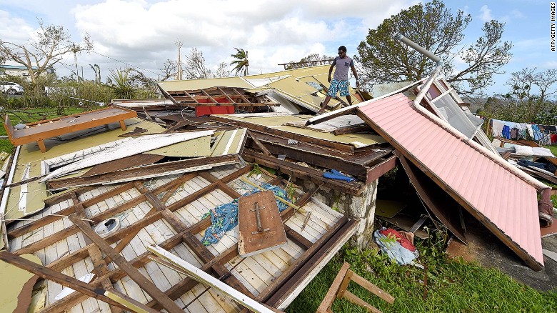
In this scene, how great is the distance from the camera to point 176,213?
3.76 metres

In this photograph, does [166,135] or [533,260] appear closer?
[533,260]

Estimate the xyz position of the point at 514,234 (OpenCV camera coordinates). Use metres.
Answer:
(3.90, 1.28, 4.00)

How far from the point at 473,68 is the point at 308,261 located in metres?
23.5

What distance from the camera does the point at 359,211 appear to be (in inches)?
157

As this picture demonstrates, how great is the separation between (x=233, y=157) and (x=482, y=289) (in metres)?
4.48

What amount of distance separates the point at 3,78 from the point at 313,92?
29.1 metres

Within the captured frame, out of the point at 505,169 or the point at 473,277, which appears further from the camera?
the point at 505,169

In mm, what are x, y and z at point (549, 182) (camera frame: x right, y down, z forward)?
(9673, 930, 8641)

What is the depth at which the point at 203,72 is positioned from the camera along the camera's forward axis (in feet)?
110

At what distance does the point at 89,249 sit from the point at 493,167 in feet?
23.9

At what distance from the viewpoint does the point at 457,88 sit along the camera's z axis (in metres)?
19.9

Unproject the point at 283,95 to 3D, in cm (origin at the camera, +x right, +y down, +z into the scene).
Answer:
(23, -265, 1050)

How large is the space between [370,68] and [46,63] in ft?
107

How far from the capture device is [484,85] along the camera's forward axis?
61.8 ft

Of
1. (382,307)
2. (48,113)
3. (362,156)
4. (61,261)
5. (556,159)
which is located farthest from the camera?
(48,113)

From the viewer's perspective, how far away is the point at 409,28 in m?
19.2

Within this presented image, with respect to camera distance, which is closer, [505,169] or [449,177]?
[449,177]

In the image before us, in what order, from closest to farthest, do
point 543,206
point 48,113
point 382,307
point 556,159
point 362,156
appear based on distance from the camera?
point 382,307 → point 362,156 → point 543,206 → point 556,159 → point 48,113

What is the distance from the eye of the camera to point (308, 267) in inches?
114

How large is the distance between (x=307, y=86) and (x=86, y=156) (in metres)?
9.71

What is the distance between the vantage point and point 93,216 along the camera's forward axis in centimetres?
355

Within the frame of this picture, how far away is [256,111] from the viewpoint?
10125 mm
